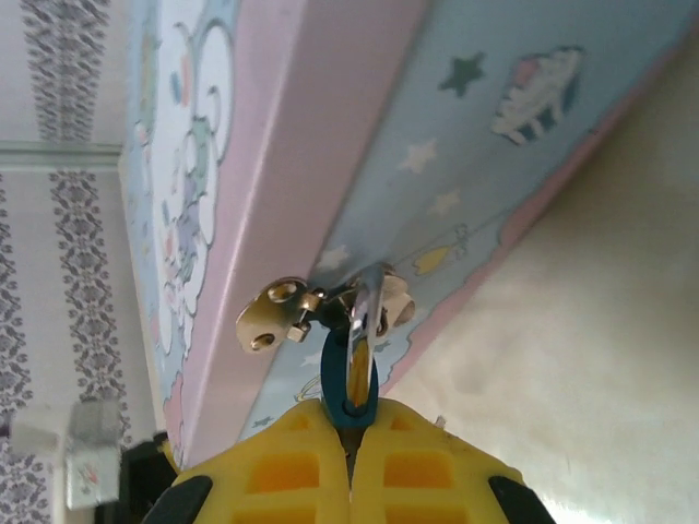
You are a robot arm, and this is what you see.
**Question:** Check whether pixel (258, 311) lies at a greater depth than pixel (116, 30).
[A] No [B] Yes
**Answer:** [A] No

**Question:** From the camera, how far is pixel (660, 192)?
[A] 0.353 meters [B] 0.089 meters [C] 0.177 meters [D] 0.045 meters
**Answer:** [B] 0.089 meters

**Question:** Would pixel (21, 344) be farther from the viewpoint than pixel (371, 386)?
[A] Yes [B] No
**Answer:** [A] Yes

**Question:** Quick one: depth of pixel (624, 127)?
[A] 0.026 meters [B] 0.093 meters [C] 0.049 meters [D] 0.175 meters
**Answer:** [B] 0.093 meters

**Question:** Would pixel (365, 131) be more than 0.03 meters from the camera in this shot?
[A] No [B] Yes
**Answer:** [B] Yes

